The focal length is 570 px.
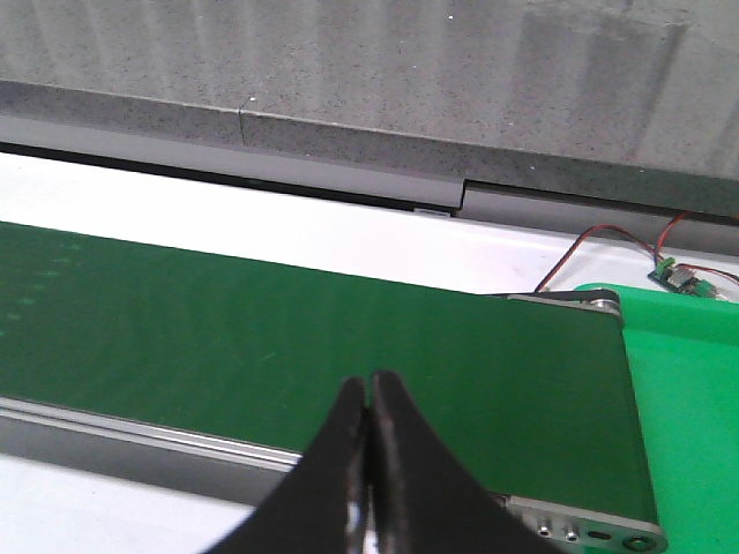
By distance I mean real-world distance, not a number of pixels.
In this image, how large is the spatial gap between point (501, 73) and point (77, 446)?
561 millimetres

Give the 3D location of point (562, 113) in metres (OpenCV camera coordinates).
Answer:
(0.201, -0.153, 0.583)

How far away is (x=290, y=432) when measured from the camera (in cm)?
32.3

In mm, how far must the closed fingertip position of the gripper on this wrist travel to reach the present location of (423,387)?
240

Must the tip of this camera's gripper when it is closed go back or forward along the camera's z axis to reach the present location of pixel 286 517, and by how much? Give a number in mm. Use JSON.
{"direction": "back", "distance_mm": 50}

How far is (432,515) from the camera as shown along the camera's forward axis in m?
0.066

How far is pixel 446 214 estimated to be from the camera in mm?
607

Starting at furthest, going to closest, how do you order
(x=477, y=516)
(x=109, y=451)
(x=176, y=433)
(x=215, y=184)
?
(x=215, y=184) → (x=109, y=451) → (x=176, y=433) → (x=477, y=516)

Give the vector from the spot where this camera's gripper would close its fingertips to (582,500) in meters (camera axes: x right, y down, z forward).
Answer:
(0.110, 0.091, 0.182)

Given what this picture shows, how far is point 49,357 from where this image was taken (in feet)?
1.167

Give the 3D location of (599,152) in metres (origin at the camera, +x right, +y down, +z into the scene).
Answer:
(0.215, -0.102, 0.525)

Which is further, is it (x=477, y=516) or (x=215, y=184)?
(x=215, y=184)

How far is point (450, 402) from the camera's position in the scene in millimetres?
342

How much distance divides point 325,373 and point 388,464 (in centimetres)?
27.8

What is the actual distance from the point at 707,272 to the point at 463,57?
1.186 ft

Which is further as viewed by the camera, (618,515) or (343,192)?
(343,192)

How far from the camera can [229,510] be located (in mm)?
359

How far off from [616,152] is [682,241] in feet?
0.408

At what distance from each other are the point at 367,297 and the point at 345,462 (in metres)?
0.326

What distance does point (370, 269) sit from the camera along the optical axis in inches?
21.07

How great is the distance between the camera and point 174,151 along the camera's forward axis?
0.621m

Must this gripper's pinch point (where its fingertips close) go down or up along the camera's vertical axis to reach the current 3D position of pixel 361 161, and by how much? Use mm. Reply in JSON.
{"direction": "up", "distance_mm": 134}

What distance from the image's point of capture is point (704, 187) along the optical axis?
50.9 centimetres

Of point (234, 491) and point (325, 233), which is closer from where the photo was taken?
point (234, 491)

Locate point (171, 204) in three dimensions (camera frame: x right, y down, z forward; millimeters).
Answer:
(-204, -62, 599)

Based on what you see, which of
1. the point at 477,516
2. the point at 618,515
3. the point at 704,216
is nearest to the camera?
the point at 477,516

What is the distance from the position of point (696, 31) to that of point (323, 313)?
73.5cm
